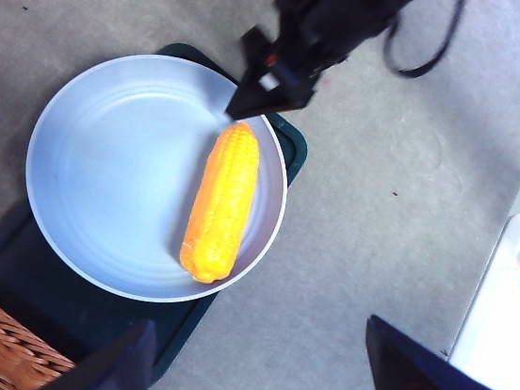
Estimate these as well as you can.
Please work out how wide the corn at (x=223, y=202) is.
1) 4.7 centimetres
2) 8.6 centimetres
1) 4.7 centimetres
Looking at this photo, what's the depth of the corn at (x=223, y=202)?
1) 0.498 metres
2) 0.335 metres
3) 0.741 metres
2) 0.335 metres
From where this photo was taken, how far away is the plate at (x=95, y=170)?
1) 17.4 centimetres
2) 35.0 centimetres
2) 35.0 centimetres
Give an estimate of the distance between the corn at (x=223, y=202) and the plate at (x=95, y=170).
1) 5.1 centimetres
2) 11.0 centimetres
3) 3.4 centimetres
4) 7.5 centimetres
2) 11.0 centimetres
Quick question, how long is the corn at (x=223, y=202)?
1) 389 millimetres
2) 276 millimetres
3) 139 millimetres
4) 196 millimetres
3) 139 millimetres
